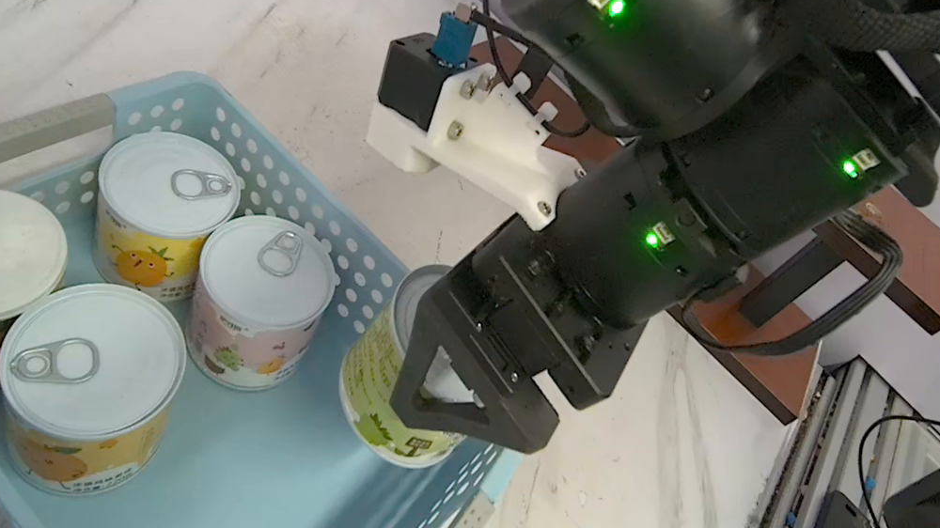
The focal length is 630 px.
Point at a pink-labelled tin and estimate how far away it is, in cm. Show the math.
Pixel: (262, 271)
Edge pixels: (197, 288), (320, 319)
Span in the image = sqrt((320 - 197)^2 + (319 - 288)^2) = 127 px
Physical span ≈ 6.6 cm
Depth = focal length * physical span / span in the image = 630 * 6.6 / 127 = 32.7 cm
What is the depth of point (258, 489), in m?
0.347
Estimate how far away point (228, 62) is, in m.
0.545
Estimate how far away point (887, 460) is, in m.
0.607
